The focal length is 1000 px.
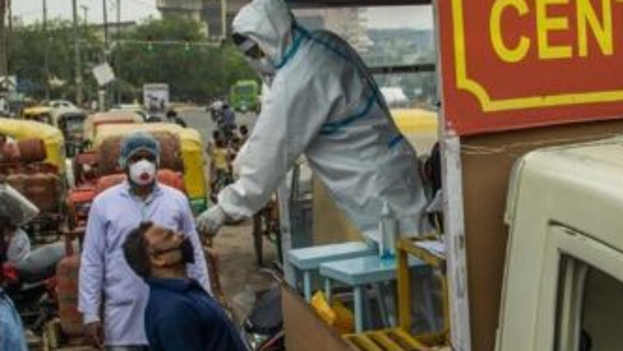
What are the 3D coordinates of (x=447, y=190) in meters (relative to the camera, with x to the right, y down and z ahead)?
(0.34, 0.04, 2.47)

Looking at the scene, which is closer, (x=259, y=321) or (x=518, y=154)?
(x=518, y=154)

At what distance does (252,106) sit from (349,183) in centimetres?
4003

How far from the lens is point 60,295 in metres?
6.65

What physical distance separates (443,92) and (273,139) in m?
2.20

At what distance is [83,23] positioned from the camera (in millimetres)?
75771

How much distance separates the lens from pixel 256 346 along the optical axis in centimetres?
561

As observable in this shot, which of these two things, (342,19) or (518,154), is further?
(342,19)

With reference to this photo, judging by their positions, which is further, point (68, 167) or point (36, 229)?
point (68, 167)

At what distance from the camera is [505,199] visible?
2450mm

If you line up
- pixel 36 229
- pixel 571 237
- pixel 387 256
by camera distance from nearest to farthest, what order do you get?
pixel 571 237
pixel 387 256
pixel 36 229

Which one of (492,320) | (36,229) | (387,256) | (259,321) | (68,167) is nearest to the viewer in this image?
(492,320)

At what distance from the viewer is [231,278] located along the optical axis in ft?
37.4

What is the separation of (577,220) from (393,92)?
6.05 metres

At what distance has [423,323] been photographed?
459cm

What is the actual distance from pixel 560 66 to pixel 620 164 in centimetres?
50

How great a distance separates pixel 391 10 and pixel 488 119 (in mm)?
3809

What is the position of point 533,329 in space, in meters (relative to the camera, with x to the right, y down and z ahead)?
(0.48, 0.33, 2.10)

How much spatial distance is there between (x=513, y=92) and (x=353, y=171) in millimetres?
2400

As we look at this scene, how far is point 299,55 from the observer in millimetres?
4760

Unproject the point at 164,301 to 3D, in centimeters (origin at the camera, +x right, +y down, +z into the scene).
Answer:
(-54, 47, 382)

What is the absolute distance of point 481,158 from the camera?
8.09 feet

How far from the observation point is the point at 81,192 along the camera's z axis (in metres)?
10.6
